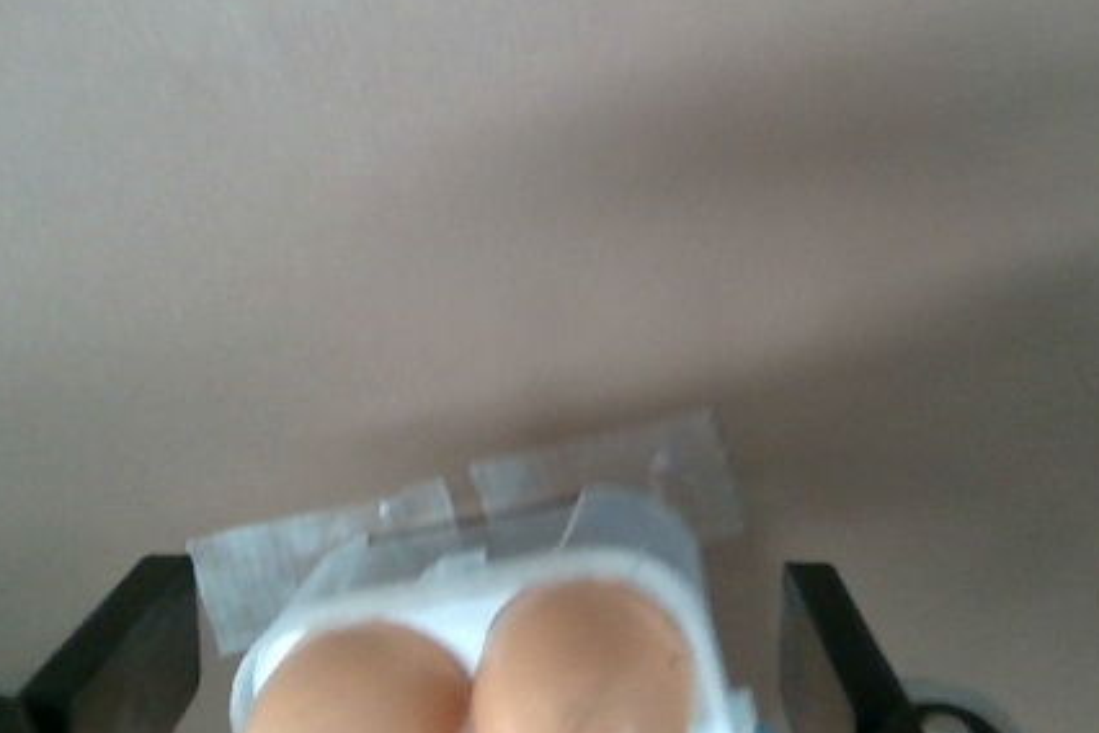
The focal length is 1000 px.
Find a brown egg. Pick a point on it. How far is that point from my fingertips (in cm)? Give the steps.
Where the fingertips would meet: at (497, 584), depth ~ 16.4 cm
Brown egg: at (584, 700), depth ~ 17.7 cm
Ahead = object depth - fingertip depth = 17.7 - 16.4 = 1.3 cm
Right of the fingertips ~ 1.5 cm
Down from the fingertips ~ 2.5 cm
Distance = sqrt(ahead**2 + right**2 + down**2) = sqrt(1.3**2 + 1.5**2 + 2.5**2) = 3.2 cm
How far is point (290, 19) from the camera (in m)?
0.213
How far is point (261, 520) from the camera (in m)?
0.236
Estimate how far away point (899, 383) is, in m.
0.216
